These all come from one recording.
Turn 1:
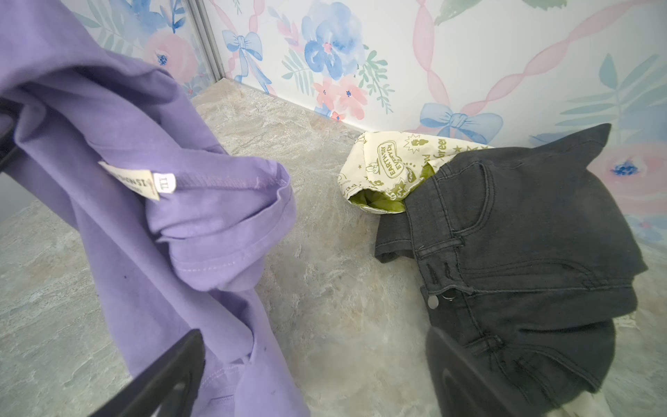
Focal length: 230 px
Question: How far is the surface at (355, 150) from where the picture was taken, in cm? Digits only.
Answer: 44.1

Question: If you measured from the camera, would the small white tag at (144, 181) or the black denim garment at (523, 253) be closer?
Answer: small white tag

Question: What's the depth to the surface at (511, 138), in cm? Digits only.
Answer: 43.0

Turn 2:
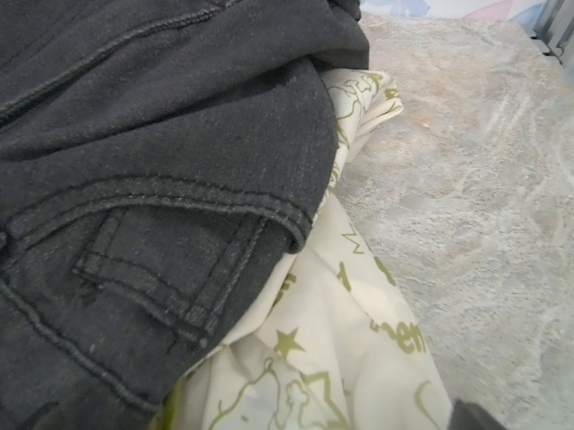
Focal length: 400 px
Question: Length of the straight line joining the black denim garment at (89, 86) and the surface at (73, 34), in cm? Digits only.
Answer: 2.3

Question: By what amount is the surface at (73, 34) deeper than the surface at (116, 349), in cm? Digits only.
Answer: 3.4

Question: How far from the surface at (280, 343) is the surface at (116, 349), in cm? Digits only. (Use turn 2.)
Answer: 4.6

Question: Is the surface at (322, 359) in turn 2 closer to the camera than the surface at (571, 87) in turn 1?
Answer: yes

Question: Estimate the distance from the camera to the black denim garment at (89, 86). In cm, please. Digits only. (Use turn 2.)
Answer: 13.5

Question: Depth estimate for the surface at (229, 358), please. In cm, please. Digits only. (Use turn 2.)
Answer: 12.4

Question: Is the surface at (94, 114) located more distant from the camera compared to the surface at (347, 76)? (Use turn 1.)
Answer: no

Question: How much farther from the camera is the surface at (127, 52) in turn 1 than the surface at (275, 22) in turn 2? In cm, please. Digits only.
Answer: 39.0

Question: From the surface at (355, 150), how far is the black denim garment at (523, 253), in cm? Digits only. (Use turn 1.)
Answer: 28.2

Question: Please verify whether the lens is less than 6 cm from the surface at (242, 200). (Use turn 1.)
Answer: no

